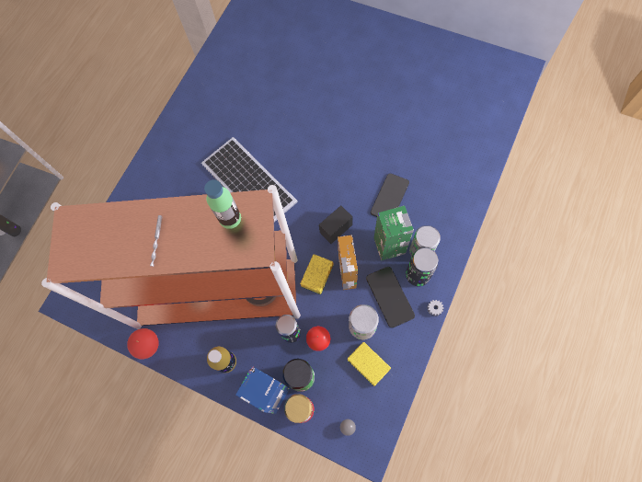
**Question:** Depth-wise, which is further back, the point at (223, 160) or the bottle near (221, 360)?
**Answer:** The point at (223, 160)

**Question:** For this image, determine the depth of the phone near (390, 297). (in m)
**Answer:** 1.44 metres

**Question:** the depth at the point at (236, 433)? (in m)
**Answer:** 2.15 metres

